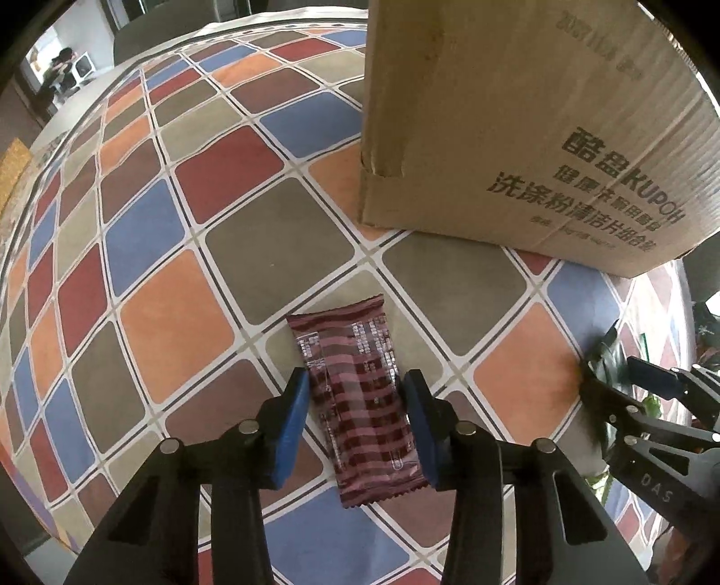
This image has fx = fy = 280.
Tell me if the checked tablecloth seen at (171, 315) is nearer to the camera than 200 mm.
yes
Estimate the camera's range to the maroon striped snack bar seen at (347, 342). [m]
Its depth is about 0.122 m.
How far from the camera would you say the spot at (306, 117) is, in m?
Estimated at 0.168 m.
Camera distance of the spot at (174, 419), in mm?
Looks like 114 mm.
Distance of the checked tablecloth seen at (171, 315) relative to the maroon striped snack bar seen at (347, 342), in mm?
About 99 mm apart.
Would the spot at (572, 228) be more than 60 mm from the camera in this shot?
yes
